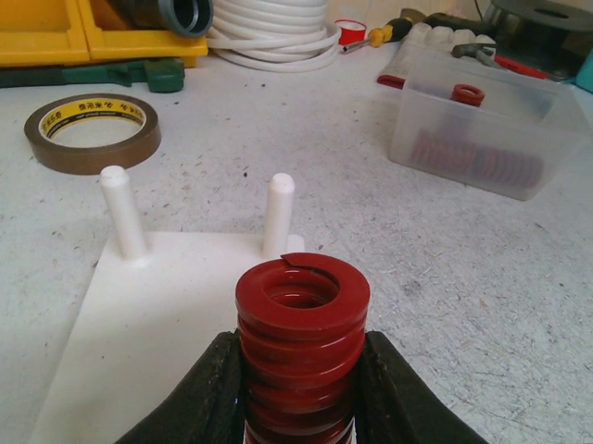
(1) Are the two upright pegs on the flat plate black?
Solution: No, the pegs are white.
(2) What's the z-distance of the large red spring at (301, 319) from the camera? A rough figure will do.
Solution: ~8 centimetres.
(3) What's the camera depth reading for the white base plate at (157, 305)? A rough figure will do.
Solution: ~19 centimetres.
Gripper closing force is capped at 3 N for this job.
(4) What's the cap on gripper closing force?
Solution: The gripper closing force is capped at 3 N.
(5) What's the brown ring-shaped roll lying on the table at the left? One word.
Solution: Tape
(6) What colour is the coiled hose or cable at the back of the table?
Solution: The coil at the back is white.
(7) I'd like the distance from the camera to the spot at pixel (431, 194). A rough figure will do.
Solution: ~31 centimetres.
